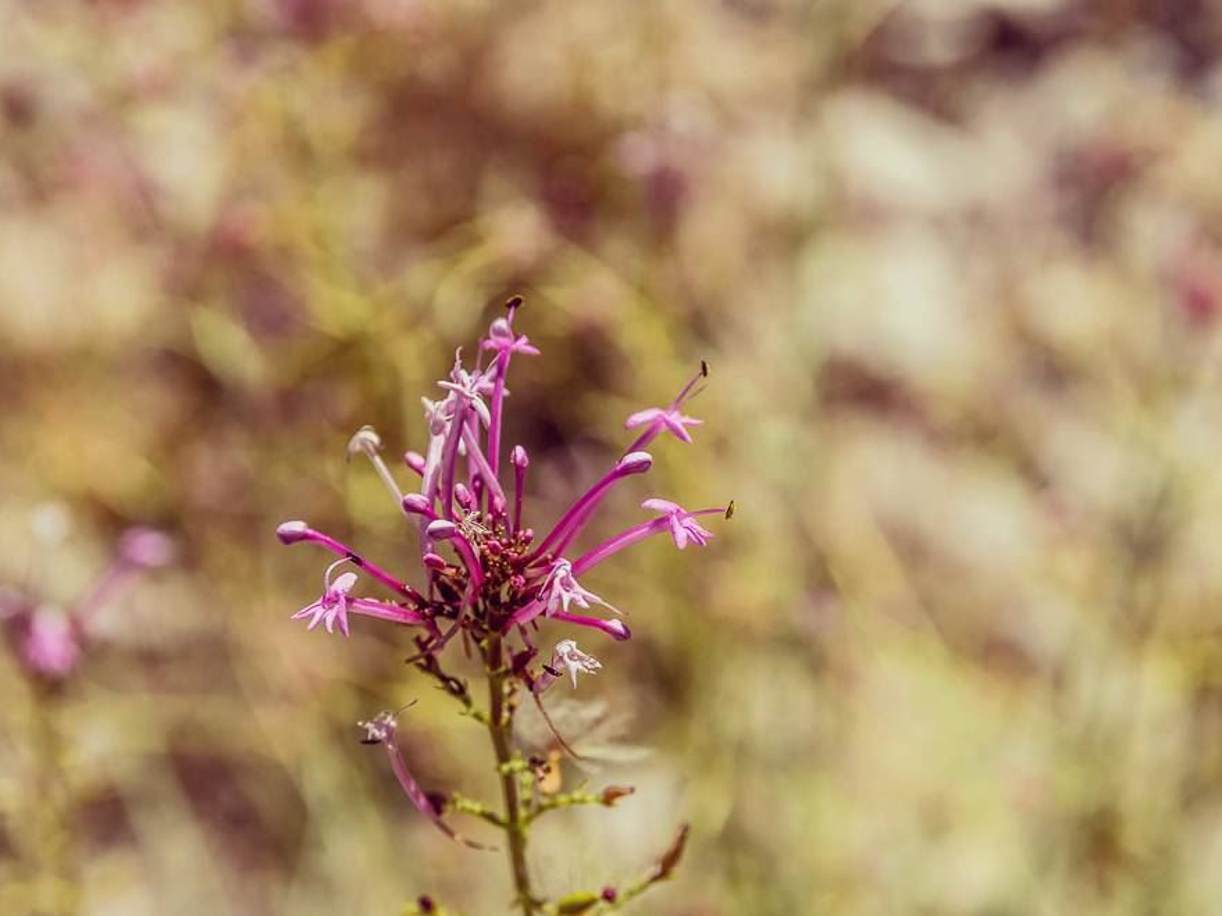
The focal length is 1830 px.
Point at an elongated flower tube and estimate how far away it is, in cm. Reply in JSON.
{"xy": [654, 527], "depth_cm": 20.5}
